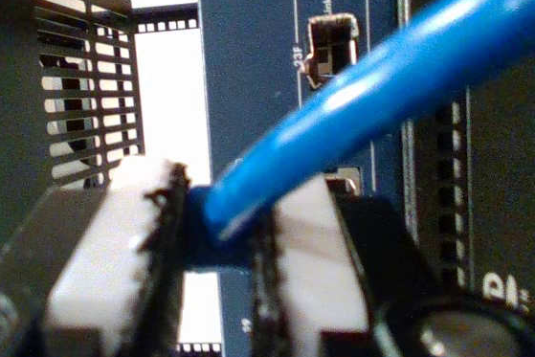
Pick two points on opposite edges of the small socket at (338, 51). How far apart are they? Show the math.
Actual size ≈ 1.0 cm
Edge pixels: (309, 49), (357, 53)
Size in the image = √((357 - 309)² + (53 - 49)²) = 48 px
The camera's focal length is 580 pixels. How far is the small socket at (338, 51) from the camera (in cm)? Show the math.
Depth = focal length × actual size / size in the image = 580 × 1.0 / 48 = 12.1 cm
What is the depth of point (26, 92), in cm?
34.5
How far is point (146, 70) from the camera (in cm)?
76.3
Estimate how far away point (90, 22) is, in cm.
44.6
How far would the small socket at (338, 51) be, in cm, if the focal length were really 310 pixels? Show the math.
Depth = focal length × actual size / size in the image = 310 × 1.0 / 48 = 6.5 cm
